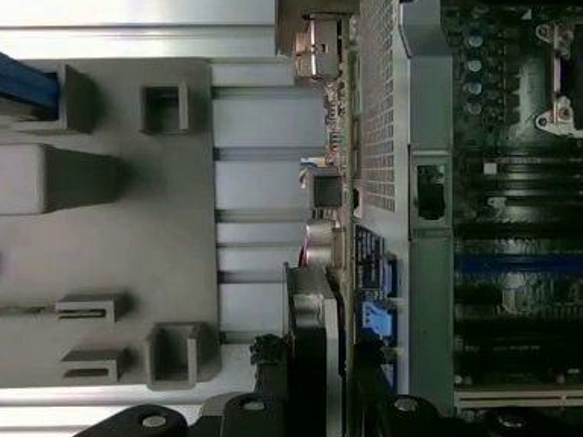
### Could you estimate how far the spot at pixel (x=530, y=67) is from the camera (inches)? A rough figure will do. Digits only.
14

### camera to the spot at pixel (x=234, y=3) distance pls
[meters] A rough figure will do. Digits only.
0.38

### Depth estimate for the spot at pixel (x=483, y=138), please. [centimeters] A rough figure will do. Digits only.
37

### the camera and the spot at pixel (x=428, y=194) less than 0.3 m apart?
Yes

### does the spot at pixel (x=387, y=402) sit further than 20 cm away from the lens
No

